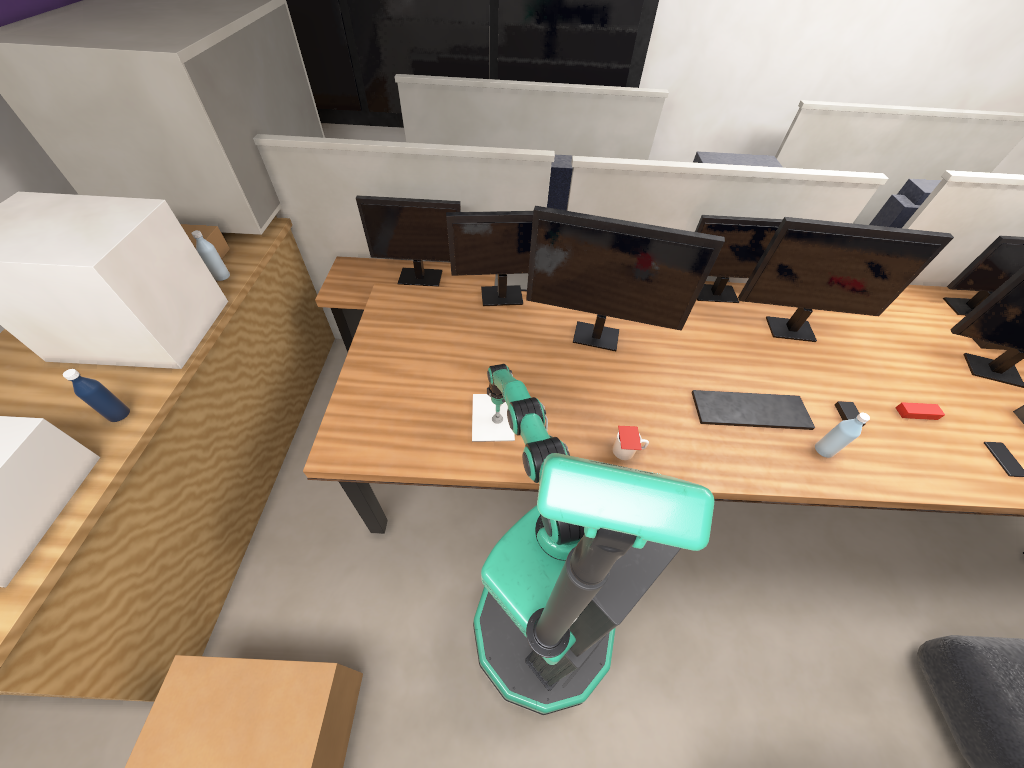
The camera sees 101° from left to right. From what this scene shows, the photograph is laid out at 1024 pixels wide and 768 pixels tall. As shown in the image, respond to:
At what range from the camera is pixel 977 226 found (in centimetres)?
214.5

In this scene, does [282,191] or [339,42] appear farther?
[339,42]

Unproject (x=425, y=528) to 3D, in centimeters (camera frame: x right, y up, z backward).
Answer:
(-43.3, -72.3, -212.5)

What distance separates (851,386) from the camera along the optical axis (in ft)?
6.036

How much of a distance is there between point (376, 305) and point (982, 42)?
391.2cm

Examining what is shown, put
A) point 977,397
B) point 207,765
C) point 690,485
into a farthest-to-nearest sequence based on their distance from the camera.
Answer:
point 977,397, point 207,765, point 690,485

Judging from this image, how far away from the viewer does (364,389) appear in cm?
172.9

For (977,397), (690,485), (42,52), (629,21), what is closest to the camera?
(690,485)

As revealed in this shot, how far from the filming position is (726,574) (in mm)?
2043

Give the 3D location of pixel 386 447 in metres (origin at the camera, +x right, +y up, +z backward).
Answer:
(-0.463, -0.234, -1.566)

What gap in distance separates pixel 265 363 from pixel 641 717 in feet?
7.494

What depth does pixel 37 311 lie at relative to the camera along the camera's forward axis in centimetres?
136.4

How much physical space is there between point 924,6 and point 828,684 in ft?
11.992

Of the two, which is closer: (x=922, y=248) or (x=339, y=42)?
(x=922, y=248)

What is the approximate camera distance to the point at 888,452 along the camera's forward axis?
163.6 cm

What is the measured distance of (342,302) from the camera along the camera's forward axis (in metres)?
2.168

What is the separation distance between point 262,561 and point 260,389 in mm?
813

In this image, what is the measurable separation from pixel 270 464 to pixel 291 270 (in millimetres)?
1037

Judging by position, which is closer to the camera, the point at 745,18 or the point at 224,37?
the point at 224,37

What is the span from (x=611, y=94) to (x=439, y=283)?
1.558 metres

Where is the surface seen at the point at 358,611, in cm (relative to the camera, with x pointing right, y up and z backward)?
(-68.1, -100.9, -188.4)

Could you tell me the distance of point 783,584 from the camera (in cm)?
202.4

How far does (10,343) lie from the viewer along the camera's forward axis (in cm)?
161.3
